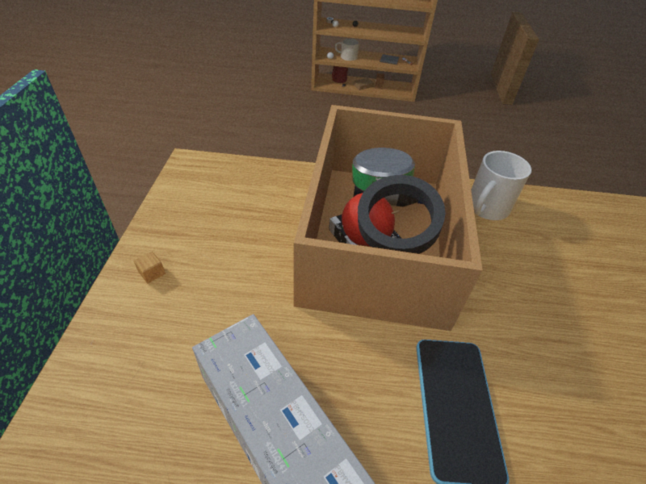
In the real scene, the mug at 499,185 and the can at 380,165 are separated by 7.6 inches, point to point.
The cube at 149,267 has a depth from the camera of 21.2 inches.
As far as I can tell, the can at 380,165 is 22.2 inches from the camera.
Measured point to point, pixel 216,385 and the cube at 149,267 are 8.4 inches apart.
In the comparison between pixel 477,267 and the mug at 499,185, the closer to the camera is pixel 477,267.
The camera is separated from pixel 484,290 by 22.6 inches.
